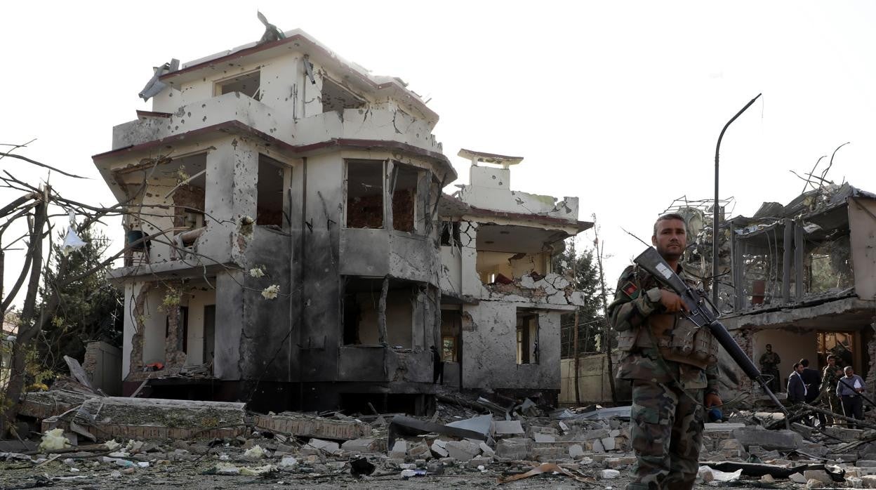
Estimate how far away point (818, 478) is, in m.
7.41
